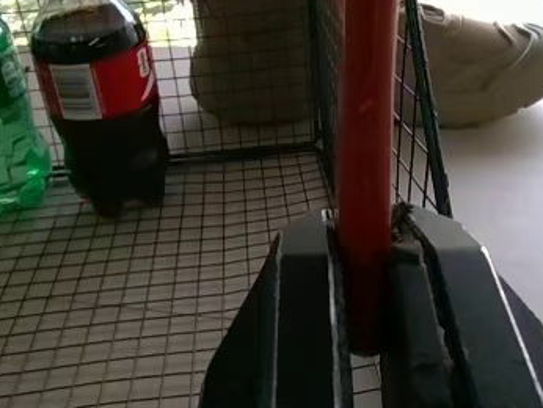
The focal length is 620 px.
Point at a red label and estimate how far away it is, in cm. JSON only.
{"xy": [105, 88], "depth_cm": 32.0}
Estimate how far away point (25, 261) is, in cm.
33.7
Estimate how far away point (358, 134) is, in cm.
7.8
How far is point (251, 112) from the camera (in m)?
0.436
